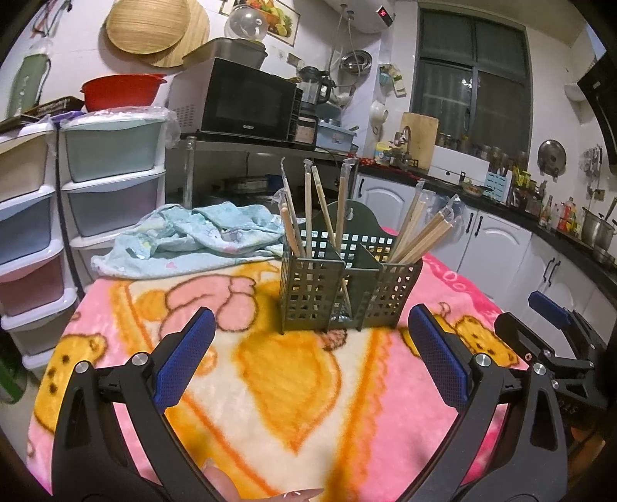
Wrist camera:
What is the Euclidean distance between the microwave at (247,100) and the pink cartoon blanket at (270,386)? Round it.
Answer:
81 cm.
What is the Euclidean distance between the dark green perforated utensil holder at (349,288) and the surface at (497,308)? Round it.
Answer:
41 cm.
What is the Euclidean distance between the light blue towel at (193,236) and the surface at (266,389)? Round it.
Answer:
32 cm.
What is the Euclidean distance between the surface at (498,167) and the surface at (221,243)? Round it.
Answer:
202 cm.
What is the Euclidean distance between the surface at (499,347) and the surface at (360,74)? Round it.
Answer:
190 cm.
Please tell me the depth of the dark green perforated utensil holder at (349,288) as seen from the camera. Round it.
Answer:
29 cm.
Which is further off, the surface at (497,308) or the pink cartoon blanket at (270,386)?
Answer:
The surface at (497,308).
